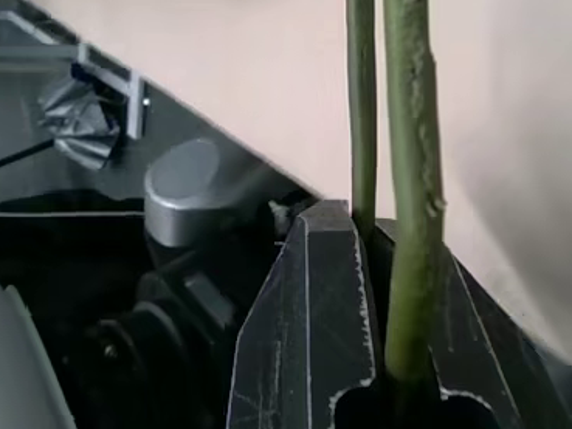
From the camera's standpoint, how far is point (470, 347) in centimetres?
6.3

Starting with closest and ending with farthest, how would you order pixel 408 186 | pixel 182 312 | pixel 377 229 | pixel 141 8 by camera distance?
1. pixel 408 186
2. pixel 377 229
3. pixel 141 8
4. pixel 182 312

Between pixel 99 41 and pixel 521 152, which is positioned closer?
pixel 521 152

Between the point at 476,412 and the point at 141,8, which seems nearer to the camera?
the point at 476,412

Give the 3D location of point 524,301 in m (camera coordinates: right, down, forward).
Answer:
(0.044, 0.016, 0.111)

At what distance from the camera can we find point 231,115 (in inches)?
6.89

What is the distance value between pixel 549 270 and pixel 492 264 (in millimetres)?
12

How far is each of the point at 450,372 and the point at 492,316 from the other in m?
0.012

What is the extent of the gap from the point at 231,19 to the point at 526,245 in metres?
0.100

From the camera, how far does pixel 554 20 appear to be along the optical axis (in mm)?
96

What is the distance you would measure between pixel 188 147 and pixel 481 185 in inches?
14.95

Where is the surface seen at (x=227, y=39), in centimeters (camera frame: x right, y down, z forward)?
(-1.6, -4.9, 16.9)

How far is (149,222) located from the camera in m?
0.477

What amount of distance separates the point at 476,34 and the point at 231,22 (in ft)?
0.257

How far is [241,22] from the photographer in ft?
0.533

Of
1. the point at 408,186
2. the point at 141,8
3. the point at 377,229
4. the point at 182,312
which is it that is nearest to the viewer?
the point at 408,186

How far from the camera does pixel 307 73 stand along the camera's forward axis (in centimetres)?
14.7

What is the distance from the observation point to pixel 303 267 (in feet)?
0.243

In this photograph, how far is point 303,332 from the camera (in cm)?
6.4

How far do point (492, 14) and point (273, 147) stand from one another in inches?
2.86

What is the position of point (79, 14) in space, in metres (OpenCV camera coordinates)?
(-0.082, -0.080, 0.245)

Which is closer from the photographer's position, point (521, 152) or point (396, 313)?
point (396, 313)

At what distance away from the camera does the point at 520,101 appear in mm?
104
